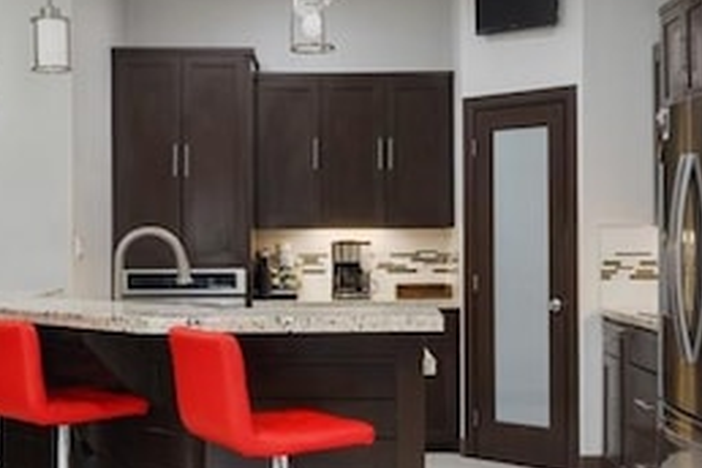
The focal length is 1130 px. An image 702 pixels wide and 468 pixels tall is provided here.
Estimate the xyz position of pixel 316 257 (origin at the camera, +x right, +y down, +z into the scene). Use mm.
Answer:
(-237, 161, 7825)

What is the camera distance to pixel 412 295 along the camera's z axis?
25.4 ft

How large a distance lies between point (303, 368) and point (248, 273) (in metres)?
3.72

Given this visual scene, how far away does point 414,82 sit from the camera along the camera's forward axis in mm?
7587

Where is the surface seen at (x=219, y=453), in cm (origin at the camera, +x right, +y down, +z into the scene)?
(-41, 69, 353)

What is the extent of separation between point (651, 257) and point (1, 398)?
13.6 feet

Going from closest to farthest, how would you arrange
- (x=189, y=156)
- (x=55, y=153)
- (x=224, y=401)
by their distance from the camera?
(x=224, y=401), (x=55, y=153), (x=189, y=156)

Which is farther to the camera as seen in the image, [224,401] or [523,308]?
[523,308]

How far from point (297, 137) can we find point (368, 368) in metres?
4.22

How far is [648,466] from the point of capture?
18.5 feet

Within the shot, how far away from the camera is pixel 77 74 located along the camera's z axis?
6170 mm

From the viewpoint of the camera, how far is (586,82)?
6514 mm

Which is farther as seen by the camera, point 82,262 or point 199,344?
point 82,262

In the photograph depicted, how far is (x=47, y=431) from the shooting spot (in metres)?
4.11

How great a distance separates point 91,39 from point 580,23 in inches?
112

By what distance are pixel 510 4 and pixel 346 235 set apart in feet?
6.54

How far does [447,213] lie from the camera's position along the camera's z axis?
759 centimetres

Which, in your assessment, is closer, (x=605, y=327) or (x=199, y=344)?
(x=199, y=344)

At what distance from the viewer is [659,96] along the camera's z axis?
6428mm

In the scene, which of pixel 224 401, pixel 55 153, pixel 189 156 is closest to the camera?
pixel 224 401

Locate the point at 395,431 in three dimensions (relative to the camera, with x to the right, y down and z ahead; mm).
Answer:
(139, 613, 3512)

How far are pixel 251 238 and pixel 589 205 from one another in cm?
219

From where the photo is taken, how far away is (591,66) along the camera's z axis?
651 cm
